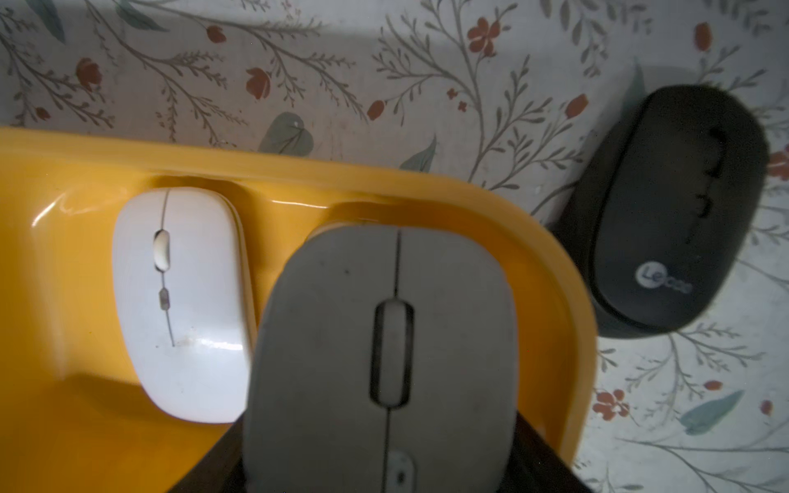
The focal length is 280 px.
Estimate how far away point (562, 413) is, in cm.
8.0
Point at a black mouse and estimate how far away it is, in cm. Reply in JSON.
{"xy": [653, 223], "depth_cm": 10.8}
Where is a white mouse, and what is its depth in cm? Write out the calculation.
Pixel: (179, 259)
Edges: (170, 188), (198, 421)
Apparent span = √((198 - 170)² + (421 - 188)²) = 235 px
Real span ≈ 10.3 cm
Depth = focal length × real span / apparent span = 280 × 10.3 / 235 = 12.3 cm
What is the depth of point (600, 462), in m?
0.158
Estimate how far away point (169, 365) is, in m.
0.123
